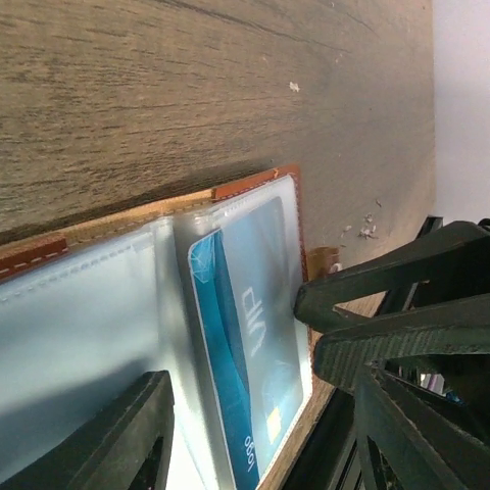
Prompt: How far would my fingertips travel in a straight line to get to the blue credit card? I need it in centimeters.
Response: Roughly 3 cm

